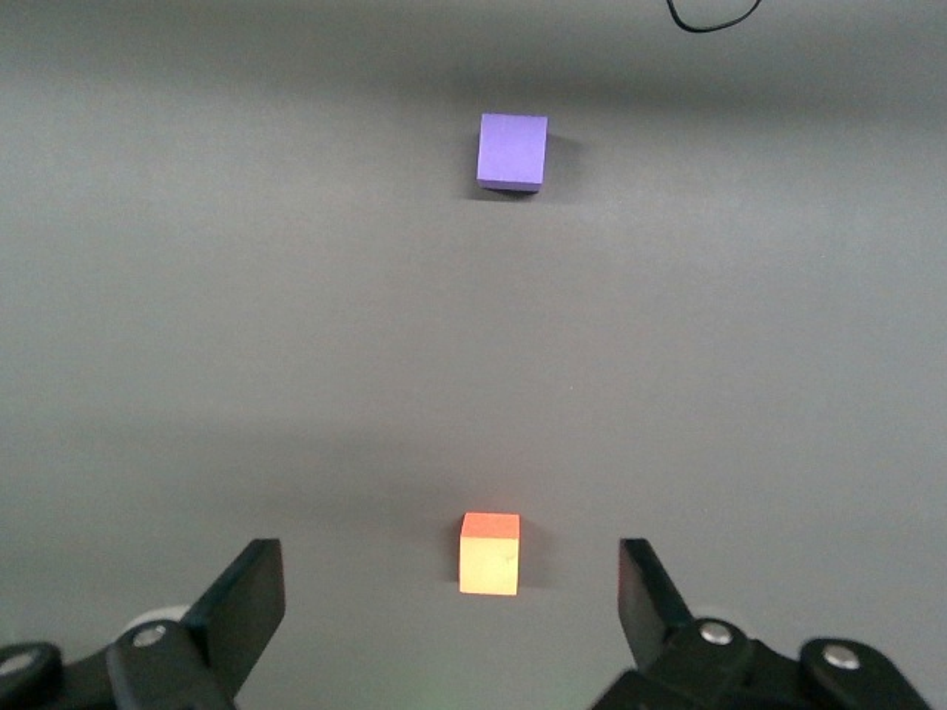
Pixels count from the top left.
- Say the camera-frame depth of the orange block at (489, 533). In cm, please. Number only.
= 59
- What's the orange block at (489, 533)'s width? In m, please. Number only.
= 0.06
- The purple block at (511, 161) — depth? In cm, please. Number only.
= 53
